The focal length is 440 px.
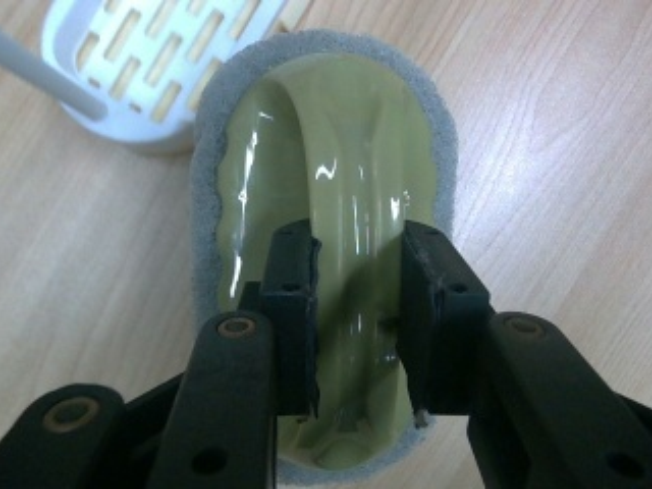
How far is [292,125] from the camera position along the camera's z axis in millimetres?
109

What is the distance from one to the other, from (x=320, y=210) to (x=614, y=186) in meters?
0.160

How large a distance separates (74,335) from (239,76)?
133 millimetres

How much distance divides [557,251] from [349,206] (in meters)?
0.136

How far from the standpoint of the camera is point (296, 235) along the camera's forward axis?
9.7cm

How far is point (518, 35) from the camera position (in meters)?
0.189

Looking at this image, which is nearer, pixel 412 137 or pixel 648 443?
pixel 648 443

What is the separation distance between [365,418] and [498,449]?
0.117 feet

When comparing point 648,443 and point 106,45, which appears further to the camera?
point 106,45

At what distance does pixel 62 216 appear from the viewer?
0.594 ft

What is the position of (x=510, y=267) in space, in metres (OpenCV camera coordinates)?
(0.080, 0.010, 0.193)

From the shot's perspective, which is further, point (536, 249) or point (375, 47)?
point (536, 249)

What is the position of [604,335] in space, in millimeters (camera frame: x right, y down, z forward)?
(123, 40, 197)

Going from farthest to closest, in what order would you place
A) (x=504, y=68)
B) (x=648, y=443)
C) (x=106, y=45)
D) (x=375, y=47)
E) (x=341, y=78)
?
1. (x=504, y=68)
2. (x=106, y=45)
3. (x=375, y=47)
4. (x=341, y=78)
5. (x=648, y=443)

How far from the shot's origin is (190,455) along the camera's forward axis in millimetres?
49

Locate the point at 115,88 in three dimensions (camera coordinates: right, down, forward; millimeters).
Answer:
(-81, -60, 167)

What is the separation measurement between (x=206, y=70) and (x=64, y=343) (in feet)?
0.419

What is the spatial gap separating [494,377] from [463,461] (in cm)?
14.9

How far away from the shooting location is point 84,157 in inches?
7.11

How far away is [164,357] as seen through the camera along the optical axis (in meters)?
0.186

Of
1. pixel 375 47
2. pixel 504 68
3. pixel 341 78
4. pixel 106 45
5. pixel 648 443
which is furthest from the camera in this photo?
pixel 504 68

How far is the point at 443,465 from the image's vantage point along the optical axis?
194 millimetres

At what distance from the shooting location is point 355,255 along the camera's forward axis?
0.098 meters
